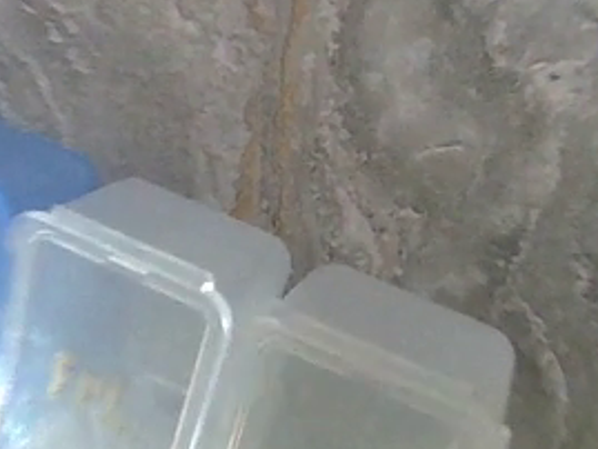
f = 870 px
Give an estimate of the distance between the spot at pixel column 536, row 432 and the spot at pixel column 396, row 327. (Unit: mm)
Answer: 26 mm.
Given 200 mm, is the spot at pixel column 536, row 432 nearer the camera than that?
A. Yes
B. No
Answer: A
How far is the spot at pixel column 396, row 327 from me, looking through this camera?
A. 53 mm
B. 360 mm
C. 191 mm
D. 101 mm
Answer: D
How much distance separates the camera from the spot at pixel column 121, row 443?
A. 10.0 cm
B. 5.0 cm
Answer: A
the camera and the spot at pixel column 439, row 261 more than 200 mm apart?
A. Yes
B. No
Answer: B
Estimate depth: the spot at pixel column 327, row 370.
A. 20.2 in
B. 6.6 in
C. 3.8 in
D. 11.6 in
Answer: C
